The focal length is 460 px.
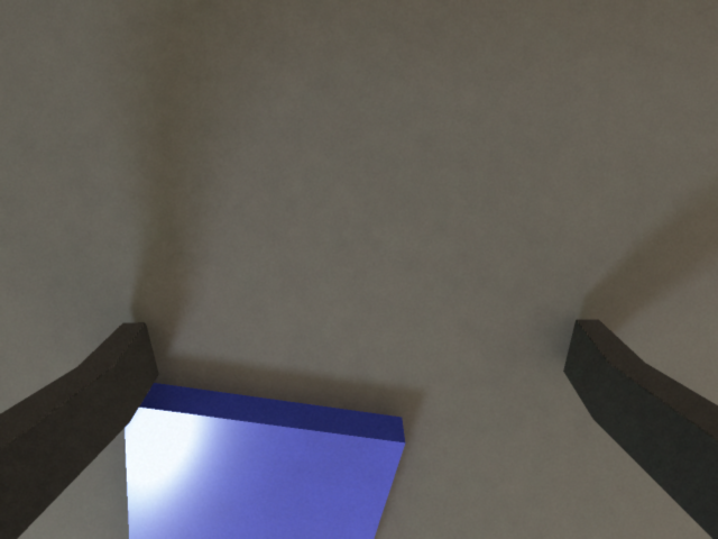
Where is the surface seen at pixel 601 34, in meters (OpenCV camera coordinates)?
(0.044, -0.042, 0.083)

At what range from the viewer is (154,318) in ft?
0.357

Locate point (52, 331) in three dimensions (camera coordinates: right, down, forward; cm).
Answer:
(-7.3, 1.5, 11.0)

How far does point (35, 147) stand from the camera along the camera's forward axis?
0.298 ft

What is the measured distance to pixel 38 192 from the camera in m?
0.095

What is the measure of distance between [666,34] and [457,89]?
38mm

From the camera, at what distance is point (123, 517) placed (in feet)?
0.460

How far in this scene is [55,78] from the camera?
0.280 feet

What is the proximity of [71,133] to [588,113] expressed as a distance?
0.100 meters

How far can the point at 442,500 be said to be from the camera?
0.455ft

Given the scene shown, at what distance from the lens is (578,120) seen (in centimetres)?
9.0

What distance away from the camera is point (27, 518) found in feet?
0.257

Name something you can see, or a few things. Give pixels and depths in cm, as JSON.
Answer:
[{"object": "tile", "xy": [256, 467], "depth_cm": 11.9}]
